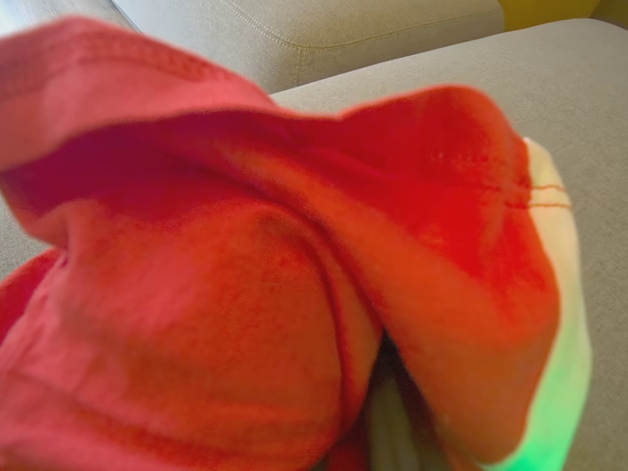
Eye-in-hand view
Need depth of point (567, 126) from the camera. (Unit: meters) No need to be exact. 0.31
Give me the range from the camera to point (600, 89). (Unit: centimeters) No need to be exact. 37
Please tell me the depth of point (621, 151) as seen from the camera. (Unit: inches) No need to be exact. 11
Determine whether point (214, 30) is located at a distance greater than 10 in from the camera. yes
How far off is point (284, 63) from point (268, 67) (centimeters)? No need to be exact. 3
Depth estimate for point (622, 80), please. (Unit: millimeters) 384
